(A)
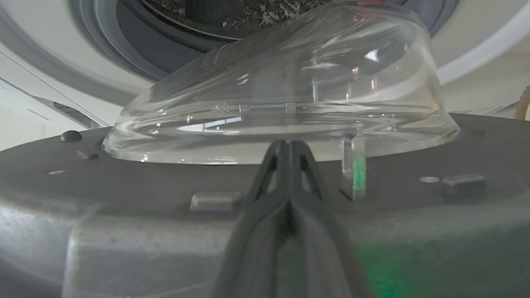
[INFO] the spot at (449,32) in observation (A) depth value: 0.293m
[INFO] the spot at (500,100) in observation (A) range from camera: 0.426m
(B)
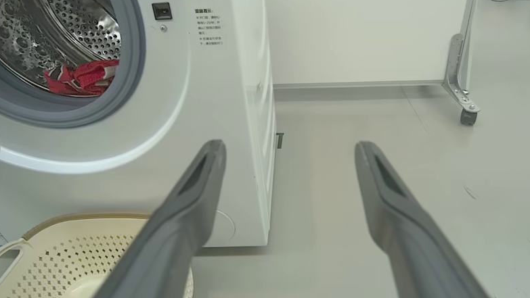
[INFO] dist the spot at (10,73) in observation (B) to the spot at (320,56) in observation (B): 0.849m
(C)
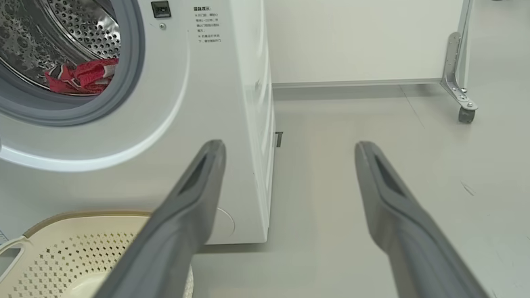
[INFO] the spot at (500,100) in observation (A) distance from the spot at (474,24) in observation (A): 0.200m
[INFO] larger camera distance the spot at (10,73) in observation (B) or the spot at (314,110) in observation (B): the spot at (314,110) in observation (B)
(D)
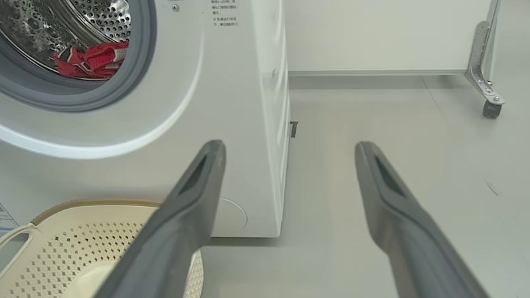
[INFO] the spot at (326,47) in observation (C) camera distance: 1.102m
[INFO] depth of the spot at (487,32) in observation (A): 0.285m
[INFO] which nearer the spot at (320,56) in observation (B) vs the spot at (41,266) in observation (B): the spot at (41,266) in observation (B)
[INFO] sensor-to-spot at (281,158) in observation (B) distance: 0.932m
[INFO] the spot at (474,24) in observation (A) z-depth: 0.280m
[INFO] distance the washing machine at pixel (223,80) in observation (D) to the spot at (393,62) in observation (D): 0.837m
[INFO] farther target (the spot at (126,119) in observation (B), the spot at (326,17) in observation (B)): the spot at (326,17) in observation (B)
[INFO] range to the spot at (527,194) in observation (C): 0.729m
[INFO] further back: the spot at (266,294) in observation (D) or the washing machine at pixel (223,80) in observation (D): the spot at (266,294) in observation (D)
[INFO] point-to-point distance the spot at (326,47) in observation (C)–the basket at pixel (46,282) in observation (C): 0.967m
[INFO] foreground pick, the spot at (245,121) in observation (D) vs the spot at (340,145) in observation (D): the spot at (245,121) in observation (D)
